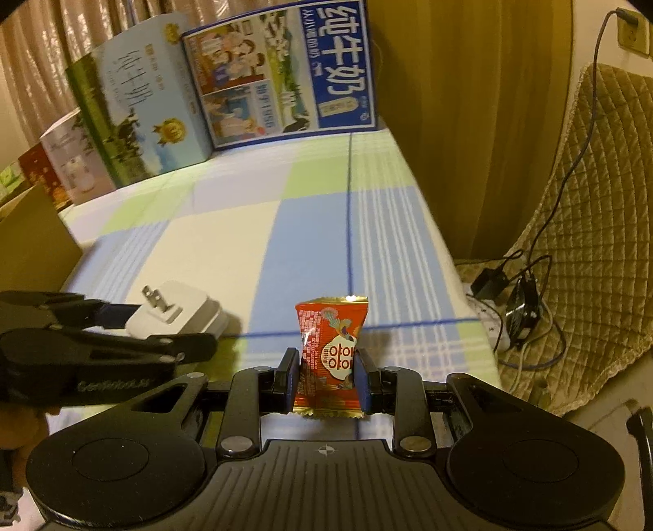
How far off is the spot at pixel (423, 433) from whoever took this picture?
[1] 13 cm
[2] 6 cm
2
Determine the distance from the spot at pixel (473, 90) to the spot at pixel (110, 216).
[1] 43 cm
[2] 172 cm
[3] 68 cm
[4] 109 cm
3
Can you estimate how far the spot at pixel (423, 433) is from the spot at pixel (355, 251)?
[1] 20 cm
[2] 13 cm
1
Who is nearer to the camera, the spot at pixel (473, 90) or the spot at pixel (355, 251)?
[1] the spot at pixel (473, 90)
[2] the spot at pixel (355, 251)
2
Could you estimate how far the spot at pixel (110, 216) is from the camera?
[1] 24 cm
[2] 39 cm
2
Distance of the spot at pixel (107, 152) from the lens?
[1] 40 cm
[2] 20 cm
1
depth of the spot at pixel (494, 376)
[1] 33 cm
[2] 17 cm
2
